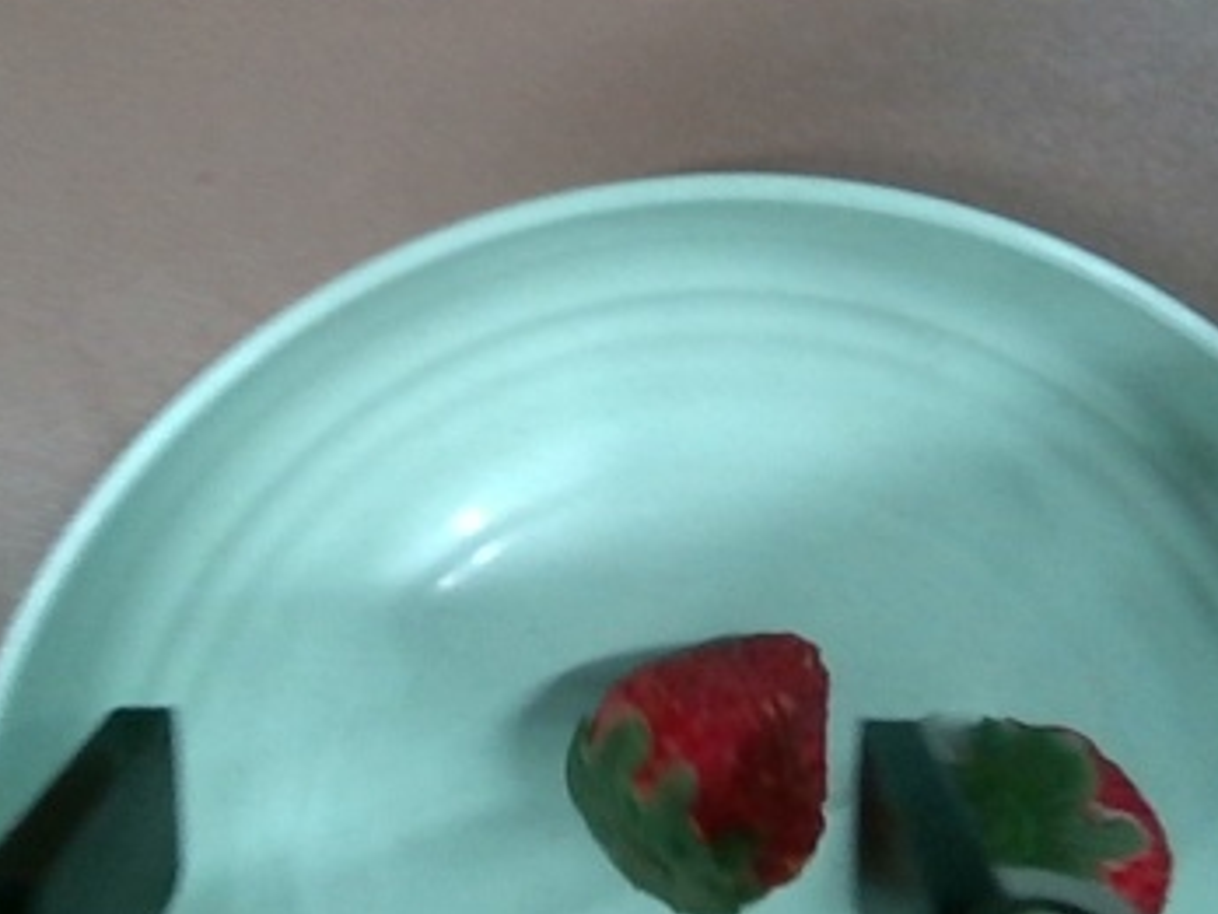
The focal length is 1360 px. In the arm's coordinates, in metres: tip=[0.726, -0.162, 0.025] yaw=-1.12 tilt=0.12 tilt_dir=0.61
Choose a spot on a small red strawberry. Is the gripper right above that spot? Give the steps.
Small red strawberry: pixel (698, 765)
Where the gripper would land: (531, 756)
Error right in the picture ≈ 0.022 m
Error up in the picture ≈ 0.007 m
Picture right, in the arm's axes = (cos(yaw), sin(yaw)) = (cos(-1.12), sin(-1.12)) = (0.436, -0.900)
Picture up, in the arm's axes = (-sin(yaw), cos(yaw)) = (0.900, 0.436)
Move = error right * picture right + error up * picture up = 0.022 * (0.436, -0.900) + 0.007 * (0.900, 0.436) = (0.016, -0.017) m
New position = tip + move = (0.726, -0.162) + (0.016, -0.017) = (0.742, -0.179) m
Length of the move = sqrt(0.016^2 + (-0.017)^2) = 0.023 m
Lined up (within 0.02 m)? 0.023 >= 0.02, so no
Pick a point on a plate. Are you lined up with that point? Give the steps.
Plate: pixel (596, 425)
Where the gripper would land: (531, 756)
Error right in the picture ≈ 0.010 m
Error up in the picture ≈ 0.046 m
Picture right, in the arm's axes = (cos(yaw), sin(yaw)) = (cos(-1.12), sin(-1.12)) = (0.436, -0.900)
Picture up, in the arm's axes = (-sin(yaw), cos(yaw)) = (0.900, 0.436)
Move = error right * picture right + error up * picture up = 0.010 * (0.436, -0.900) + 0.046 * (0.900, 0.436) = (0.046, 0.011) m
New position = tip + move = (0.726, -0.162) + (0.046, 0.011) = (0.772, -0.151) m
Length of the move = sqrt(0.046^2 + 0.011^2) = 0.047 m
Lined up (within 0.02 m)? 0.047 >= 0.02, so no
